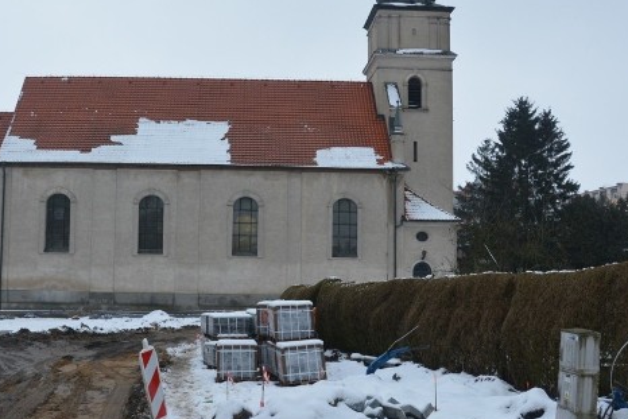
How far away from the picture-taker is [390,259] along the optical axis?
121 ft

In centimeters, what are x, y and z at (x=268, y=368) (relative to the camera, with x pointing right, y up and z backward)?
(-88, -309, -1684)

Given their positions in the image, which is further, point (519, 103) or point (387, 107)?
point (519, 103)

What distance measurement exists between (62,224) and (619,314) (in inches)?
1195

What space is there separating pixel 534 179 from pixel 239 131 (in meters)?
24.2

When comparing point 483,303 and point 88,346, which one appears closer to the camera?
point 483,303

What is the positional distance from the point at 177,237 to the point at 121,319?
20.5ft

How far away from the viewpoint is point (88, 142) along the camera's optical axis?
37.1m

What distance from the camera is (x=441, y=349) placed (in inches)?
571

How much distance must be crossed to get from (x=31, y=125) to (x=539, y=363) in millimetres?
31021

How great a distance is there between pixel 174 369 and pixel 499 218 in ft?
104

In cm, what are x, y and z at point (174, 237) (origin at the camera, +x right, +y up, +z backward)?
(-593, -120, -3665)

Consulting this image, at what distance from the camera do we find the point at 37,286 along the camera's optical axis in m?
36.1

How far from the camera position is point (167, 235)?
36.7 metres

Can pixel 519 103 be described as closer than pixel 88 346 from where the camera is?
No

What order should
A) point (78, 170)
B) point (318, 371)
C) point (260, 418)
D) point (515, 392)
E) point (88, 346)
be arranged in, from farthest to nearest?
point (78, 170) > point (88, 346) > point (318, 371) > point (515, 392) > point (260, 418)

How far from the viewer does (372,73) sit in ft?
138

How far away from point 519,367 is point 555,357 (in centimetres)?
113

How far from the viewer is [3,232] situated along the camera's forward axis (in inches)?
1426

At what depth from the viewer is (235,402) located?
10.5 metres

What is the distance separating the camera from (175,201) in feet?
121

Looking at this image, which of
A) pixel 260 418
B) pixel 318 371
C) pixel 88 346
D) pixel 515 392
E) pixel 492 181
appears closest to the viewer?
pixel 260 418

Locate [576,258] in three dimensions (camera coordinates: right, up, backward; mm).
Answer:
(16128, -2978, -53707)
